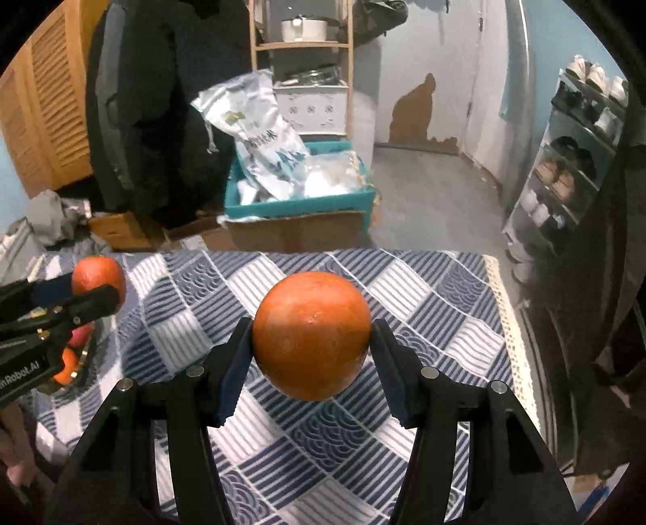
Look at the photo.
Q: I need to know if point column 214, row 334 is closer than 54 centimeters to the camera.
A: Yes.
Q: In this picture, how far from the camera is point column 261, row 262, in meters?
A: Around 0.375 meters.
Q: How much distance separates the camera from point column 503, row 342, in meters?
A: Around 0.267 meters.
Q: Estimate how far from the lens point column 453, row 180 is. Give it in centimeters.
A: Around 128.6 centimeters.
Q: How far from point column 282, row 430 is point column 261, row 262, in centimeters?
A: Around 24.1 centimeters.
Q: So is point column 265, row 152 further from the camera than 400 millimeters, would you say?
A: Yes.
